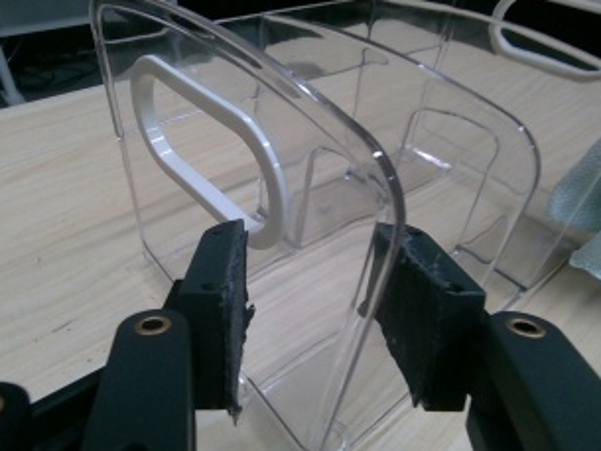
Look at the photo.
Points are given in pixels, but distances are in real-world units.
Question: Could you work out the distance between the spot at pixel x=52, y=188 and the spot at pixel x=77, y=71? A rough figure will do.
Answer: 197 cm

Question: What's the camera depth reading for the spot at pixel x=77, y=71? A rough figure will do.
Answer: 192 cm

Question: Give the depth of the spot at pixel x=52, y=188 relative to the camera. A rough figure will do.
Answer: 29 cm

